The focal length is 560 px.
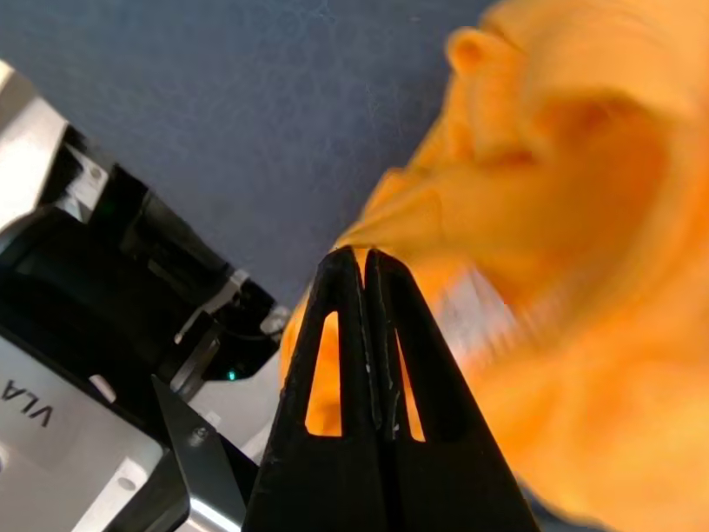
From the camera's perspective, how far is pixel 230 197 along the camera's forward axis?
0.632 ft

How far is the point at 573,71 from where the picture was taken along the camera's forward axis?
0.401ft

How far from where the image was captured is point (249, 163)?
0.183 m

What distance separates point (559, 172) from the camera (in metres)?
0.131

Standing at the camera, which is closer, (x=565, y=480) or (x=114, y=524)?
(x=565, y=480)

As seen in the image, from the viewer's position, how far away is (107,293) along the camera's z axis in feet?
1.342

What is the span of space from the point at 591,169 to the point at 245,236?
0.117 m

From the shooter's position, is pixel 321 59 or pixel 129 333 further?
pixel 129 333

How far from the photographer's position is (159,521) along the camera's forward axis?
0.340m

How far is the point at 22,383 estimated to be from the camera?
0.309 metres

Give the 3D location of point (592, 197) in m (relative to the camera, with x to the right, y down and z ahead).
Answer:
(0.053, -0.015, 0.130)

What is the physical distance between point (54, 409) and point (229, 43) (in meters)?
0.251

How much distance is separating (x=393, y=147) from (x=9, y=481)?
0.861 feet

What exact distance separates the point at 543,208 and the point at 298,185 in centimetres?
7.9

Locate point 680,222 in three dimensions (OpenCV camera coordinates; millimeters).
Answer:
(71, -9, 128)

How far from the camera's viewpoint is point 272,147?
0.176 meters

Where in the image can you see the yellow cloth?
(665, 275)

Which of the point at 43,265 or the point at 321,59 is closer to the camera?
the point at 321,59
